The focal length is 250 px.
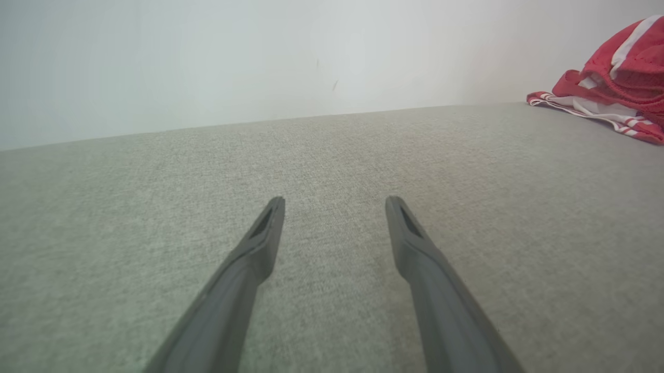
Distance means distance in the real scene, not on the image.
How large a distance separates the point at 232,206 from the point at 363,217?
6.8cm

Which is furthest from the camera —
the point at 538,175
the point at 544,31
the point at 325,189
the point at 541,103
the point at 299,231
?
the point at 544,31

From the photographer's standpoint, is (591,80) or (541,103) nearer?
(591,80)

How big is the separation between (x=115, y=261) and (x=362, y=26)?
47.2cm

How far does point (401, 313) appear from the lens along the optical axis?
0.089 meters

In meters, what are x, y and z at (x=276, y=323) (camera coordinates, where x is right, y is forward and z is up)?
(-0.019, 0.084, -0.043)

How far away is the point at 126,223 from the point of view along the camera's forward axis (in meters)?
0.118

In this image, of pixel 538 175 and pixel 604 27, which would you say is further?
pixel 604 27

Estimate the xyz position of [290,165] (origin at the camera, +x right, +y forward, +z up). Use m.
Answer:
(-0.028, 0.168, 0.021)

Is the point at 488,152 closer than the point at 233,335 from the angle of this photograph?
No

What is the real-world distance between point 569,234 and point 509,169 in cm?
6.6

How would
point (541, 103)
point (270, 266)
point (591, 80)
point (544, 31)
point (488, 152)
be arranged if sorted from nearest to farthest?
point (270, 266), point (488, 152), point (591, 80), point (541, 103), point (544, 31)

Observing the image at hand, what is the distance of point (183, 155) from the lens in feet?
0.593

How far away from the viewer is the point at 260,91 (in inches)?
16.43

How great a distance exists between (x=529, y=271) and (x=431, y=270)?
68 mm

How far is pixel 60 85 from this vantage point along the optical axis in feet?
1.040

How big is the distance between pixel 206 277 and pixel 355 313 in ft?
0.190

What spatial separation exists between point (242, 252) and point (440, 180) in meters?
0.130

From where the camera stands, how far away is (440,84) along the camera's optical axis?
21.06 inches

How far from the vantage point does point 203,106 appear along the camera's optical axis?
398mm

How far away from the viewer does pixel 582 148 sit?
0.225 meters

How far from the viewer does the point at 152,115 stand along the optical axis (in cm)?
37.8

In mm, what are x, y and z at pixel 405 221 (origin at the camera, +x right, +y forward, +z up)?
(27, 92, -9)
